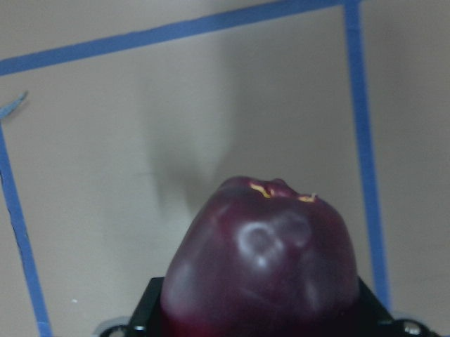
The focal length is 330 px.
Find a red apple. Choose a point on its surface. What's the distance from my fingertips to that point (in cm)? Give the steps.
Where the fingertips would meet: pixel (252, 286), depth ~ 16.0 cm
Red apple: pixel (263, 266), depth ~ 13.2 cm
Ahead = object depth - fingertip depth = 13.2 - 16.0 = -2.8 cm
Right of the fingertips ~ 0.2 cm
Down from the fingertips ~ -1.8 cm
Distance = sqrt(ahead**2 + right**2 + down**2) = sqrt((-2.8)**2 + 0.2**2 + (-1.8)**2) = 3.3 cm
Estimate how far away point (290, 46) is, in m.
0.195
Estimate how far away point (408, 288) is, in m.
0.215
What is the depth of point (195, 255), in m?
0.140
